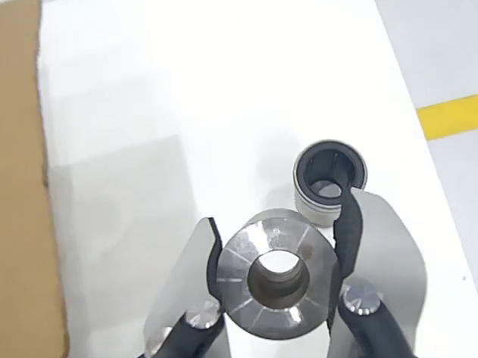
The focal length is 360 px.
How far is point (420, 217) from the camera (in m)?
0.31
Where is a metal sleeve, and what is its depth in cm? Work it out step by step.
Location: (232, 284)
Endpoints: (233, 320), (324, 236)
Size in the image = √((324 - 233)² + (320 - 236)²) = 124 px
True size ≈ 3.5 cm
Depth = focal length × true size / size in the image = 360 × 3.5 / 124 = 10.2 cm
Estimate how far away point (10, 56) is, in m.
0.17
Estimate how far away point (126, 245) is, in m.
0.32
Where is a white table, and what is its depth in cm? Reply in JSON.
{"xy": [243, 87], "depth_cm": 34.7}
